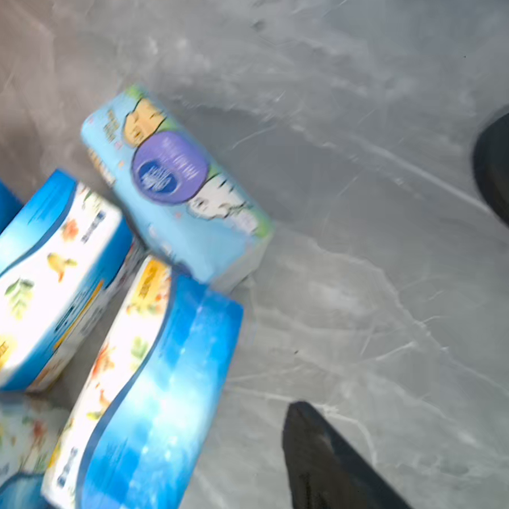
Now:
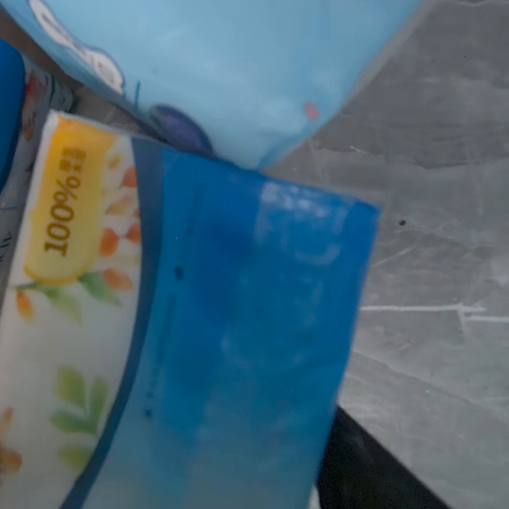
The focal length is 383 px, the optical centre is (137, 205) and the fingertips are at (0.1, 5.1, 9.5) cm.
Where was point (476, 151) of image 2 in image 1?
[333, 323]
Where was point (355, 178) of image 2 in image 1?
[274, 324]
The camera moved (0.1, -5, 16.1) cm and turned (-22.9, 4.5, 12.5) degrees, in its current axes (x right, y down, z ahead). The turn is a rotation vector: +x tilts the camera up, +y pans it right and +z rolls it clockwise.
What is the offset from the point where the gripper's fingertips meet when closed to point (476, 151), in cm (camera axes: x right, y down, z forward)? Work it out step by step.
Same point in image 1: (333, 323)
Lens distortion: small
Without the rotation = (333, 323) rotated by (22.9, -4.5, -12.5) degrees = (296, 127)
Disparity in x = 296 - 476 = -180 px
Pixels from centre = 296 - 137 = 159 px
Depth = (focal length × move right - pixels from centre × move ahead) / disparity = (383 × 0.1 - 159 × 16.1) / (-180) = (38.3 - 2559.9) / (-180) = -2521.6 / (-180) = 14.0 cm
Right of the camera = (x - centre x) × depth / focal length = (476 - 137) × 14.0 / 383 = 12.4 cm
Down from the camera = (y - centre y) × depth / focal length = (151 - 205) × 14.0 / 383 = -2.0 cm
Offset = (right, down, depth) - fingertips = (12.4, -2.0, 14.0) - (0.1, 5.1, 9.5) = (12.3, -7.1, 4.5) cm
Would the fingertips close on that exact spot? no
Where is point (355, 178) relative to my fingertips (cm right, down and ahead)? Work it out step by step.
Same point in image 1: (274, 324)
Lens distortion: small
Without the rotation = (274, 324) rotated by (22.9, -4.5, -12.5) degrees = (243, 140)
Disparity in x = 243 - 355 = -112 px
Pixels from centre = 243 - 137 = 106 px
Depth = (focal length × move right - pixels from centre × move ahead) / disparity = (383 × 0.1 - 106 × 16.1) / (-112) = (38.3 - 1706.6) / (-112) = -1668.3 / (-112) = 14.9 cm
Right of the camera = (x - centre x) × depth / focal length = (355 - 137) × 14.9 / 383 = 8.5 cm
Down from the camera = (y - centre y) × depth / focal length = (178 - 205) × 14.9 / 383 = -1.1 cm
Offset = (right, down, depth) - fingertips = (8.5, -1.1, 14.9) - (0.1, 5.1, 9.5) = (8.4, -6.2, 5.4) cm
Would the fingertips close on that exact spot? no
